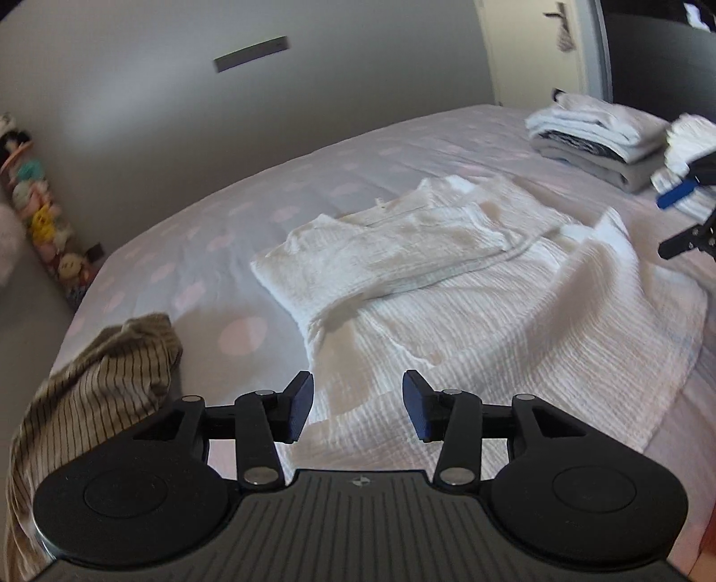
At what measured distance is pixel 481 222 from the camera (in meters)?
0.432

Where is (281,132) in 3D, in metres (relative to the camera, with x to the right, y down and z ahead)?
(-0.447, -0.930, 1.661)

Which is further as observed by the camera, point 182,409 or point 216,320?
point 216,320

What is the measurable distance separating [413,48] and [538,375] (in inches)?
84.13

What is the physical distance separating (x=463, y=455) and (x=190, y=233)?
866 mm

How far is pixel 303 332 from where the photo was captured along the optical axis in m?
0.359

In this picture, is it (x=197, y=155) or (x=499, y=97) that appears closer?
(x=197, y=155)

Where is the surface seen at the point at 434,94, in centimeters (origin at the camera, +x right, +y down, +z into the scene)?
(47.5, -132.8, 184.0)

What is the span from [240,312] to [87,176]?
175.9 cm

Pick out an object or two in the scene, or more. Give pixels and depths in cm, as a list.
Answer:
- olive striped garment (99, 385): 27.7 cm
- white crinkled garment (470, 287): 36.2 cm
- bed (313, 179): 80.7 cm

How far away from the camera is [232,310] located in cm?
44.8

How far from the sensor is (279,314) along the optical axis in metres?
0.414

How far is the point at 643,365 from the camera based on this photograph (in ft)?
0.723

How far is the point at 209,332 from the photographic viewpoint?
424 millimetres

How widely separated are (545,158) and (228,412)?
30.16 inches

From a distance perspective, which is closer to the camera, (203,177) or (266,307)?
(266,307)

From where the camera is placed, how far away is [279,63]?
1.446m

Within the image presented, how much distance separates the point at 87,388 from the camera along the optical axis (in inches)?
10.73
